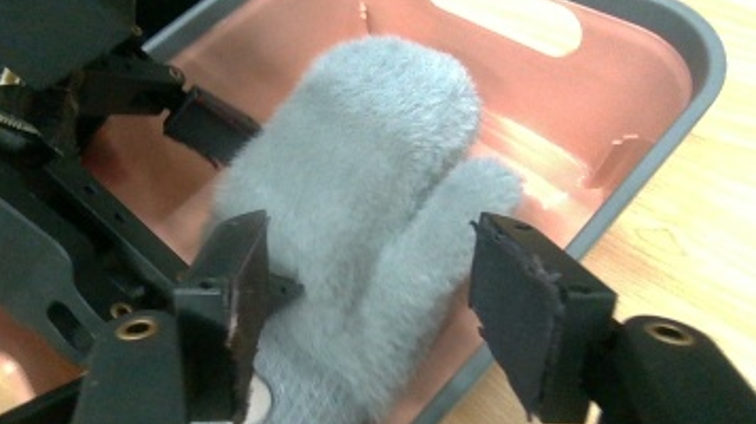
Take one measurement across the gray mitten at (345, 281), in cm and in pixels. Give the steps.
Real size ~ 8.8 cm
Opposite edges: (216, 201), (432, 335)
Size in pixels = sqrt((432 - 216)**2 + (335 - 201)**2) = 254 px
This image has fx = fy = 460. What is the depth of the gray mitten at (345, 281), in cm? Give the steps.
Distance from the camera = focal length * real size / size in pixels = 460 * 8.8 / 254 = 15.9 cm
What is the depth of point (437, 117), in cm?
17.5
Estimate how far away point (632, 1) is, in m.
0.163
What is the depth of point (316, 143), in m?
0.170
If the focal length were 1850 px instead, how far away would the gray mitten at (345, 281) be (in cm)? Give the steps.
Distance from the camera = focal length * real size / size in pixels = 1850 * 8.8 / 254 = 64.1 cm
